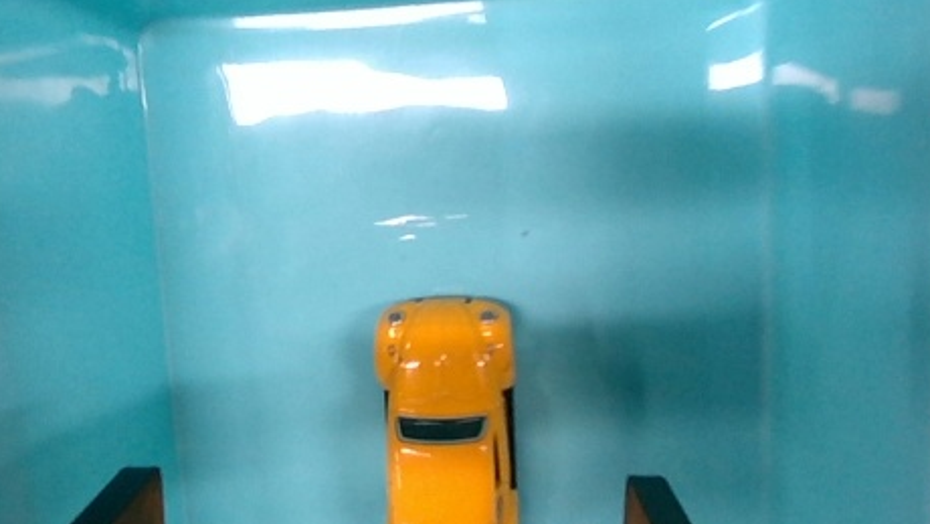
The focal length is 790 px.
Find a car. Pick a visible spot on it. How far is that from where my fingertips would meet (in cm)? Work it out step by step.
Where the fingertips would meet: at (395, 519), depth ≈ 16.4 cm
Car: at (445, 351), depth ≈ 25.7 cm
Ahead = object depth - fingertip depth = 25.7 - 16.4 = 9.3 cm
Right of the fingertips ≈ 1.1 cm
Down from the fingertips ≈ -2.0 cm
Distance = √(ahead² + right² + down²) = √(9.3² + 1.1² + (-2.0)²) = 9.6 cm
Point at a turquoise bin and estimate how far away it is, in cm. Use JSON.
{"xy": [643, 102], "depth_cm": 26.9}
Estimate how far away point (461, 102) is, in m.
0.275
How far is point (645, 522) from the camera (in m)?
0.134
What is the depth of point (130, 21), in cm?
26.8
